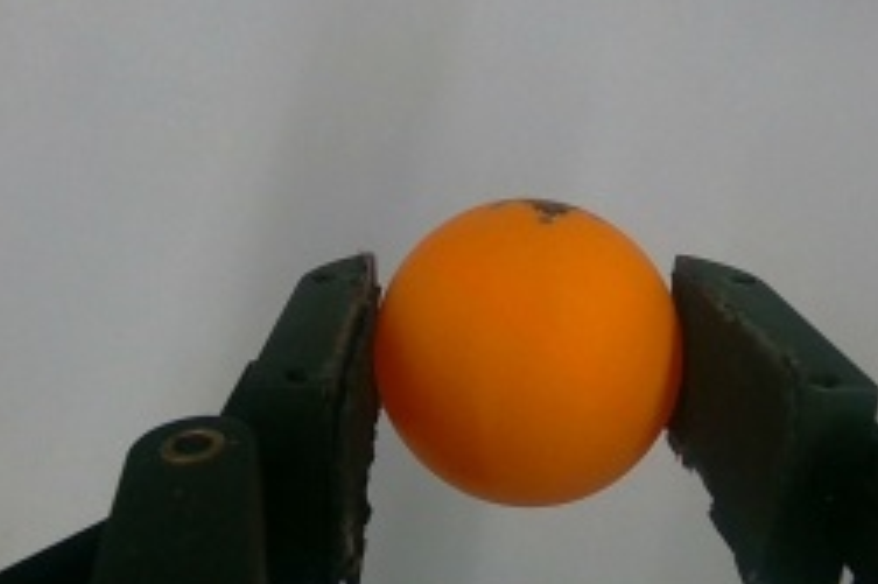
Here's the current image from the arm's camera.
- the orange ball at (526,326) depth value: 3 inches
